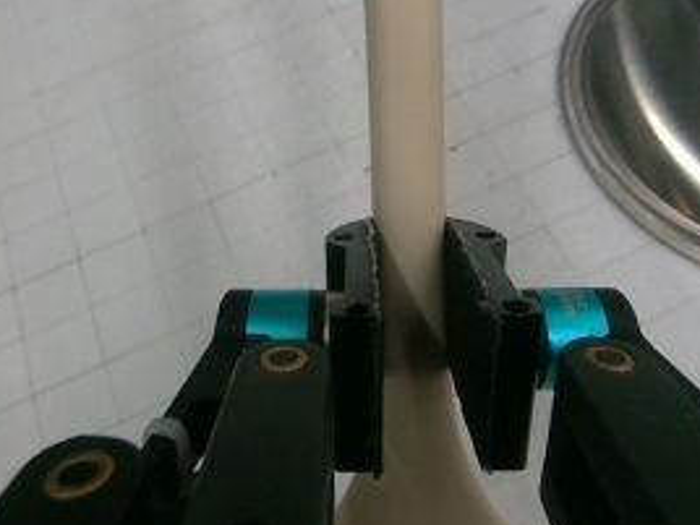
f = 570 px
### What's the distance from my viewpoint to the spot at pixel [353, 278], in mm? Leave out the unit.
85

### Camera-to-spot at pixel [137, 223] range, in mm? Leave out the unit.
201

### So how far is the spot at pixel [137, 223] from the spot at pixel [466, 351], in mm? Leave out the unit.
148

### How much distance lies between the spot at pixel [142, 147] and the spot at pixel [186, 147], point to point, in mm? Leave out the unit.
18

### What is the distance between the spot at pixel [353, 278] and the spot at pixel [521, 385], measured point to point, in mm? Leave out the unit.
28

